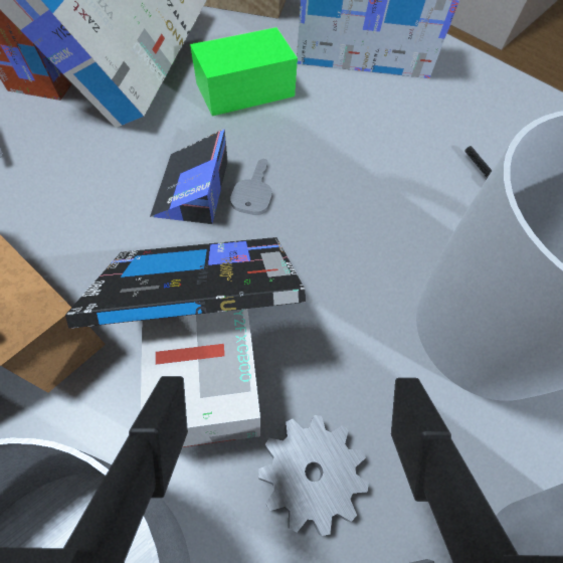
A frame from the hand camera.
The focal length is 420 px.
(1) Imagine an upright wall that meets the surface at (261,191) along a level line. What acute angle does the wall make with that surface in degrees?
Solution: ~90°.
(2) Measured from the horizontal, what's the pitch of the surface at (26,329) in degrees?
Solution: ~0°.
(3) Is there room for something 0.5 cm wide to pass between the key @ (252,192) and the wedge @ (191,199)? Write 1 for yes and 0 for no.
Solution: 1
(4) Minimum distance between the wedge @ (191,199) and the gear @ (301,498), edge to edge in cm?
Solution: ~13.6 cm.
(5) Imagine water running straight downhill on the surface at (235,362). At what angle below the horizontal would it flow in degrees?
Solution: ~0°.
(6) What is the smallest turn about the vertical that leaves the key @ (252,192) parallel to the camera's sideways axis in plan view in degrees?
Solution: ~76°.
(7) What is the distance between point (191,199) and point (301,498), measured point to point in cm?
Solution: ~17.6 cm.
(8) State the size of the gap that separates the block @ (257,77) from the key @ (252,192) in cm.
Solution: ~5.8 cm.
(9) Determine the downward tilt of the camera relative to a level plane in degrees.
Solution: ~61°.
